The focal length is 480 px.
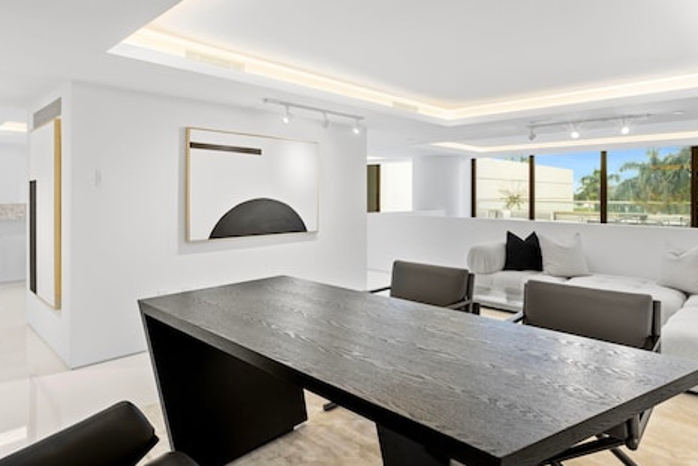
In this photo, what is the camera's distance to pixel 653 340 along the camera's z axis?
2.09 m

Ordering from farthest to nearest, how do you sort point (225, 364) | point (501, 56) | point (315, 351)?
point (501, 56), point (225, 364), point (315, 351)

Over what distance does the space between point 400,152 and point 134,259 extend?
560cm

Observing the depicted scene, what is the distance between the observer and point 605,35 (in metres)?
2.94

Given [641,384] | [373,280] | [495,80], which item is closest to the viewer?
[641,384]

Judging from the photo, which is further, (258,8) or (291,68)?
(291,68)

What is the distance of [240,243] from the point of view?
15.5 feet

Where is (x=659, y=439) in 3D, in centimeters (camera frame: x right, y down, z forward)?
(167, 111, 262)

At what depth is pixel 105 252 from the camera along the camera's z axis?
150 inches

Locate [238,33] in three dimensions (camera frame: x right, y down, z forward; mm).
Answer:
(-716, -1300, 3068)

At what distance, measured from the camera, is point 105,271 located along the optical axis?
12.6 ft

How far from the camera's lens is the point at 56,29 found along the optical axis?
248 centimetres

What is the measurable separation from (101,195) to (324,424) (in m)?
2.44

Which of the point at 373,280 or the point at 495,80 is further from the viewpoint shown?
the point at 373,280

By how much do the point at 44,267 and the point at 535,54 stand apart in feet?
14.3

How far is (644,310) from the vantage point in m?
2.08

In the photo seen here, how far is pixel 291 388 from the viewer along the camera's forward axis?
2.76 meters

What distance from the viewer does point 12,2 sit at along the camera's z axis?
2.15 meters

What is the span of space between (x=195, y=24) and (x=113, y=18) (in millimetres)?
684

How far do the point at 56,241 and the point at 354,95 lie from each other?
9.15 ft

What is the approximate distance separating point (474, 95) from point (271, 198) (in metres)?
2.29

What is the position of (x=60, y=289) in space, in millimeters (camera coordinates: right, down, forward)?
(-2244, 435, 3841)

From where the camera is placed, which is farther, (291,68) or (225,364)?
(291,68)
